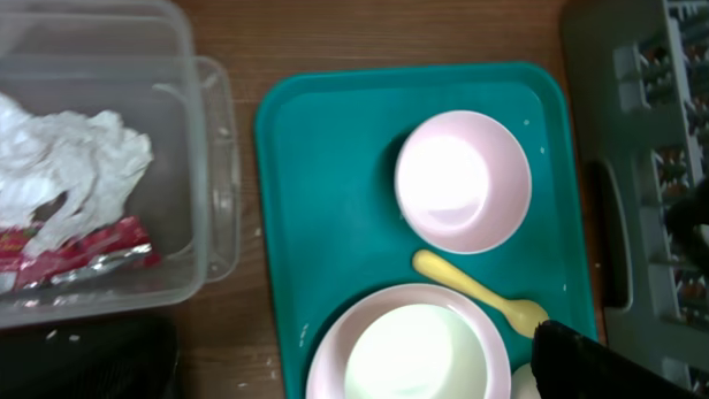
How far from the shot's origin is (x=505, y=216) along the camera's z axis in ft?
1.09

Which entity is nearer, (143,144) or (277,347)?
(143,144)

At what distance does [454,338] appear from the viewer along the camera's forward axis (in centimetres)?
34.4

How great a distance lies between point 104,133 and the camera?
283 mm

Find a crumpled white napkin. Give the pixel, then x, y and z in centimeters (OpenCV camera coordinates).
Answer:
(67,167), at (-21.0, -2.4, 27.1)

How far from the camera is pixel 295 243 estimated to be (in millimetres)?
331

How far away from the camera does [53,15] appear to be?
0.21 meters

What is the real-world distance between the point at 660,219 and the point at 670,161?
52 millimetres

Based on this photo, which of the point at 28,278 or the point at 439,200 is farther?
the point at 439,200

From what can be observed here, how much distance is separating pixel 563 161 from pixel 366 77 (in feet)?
0.71

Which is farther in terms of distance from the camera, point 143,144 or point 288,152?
point 288,152

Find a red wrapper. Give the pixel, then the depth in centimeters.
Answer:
[78,253], 26.7 centimeters

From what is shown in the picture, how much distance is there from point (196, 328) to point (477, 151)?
29.5cm

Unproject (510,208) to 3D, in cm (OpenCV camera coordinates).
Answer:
(14.0, 0.8, 33.4)

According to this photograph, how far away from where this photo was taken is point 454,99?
1.204ft

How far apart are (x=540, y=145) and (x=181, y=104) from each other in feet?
1.14

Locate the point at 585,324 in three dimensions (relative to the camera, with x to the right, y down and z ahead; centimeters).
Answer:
(23.5, 12.7, 37.4)

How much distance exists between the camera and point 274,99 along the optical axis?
12.83 inches

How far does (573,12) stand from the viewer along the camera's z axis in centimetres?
38.1
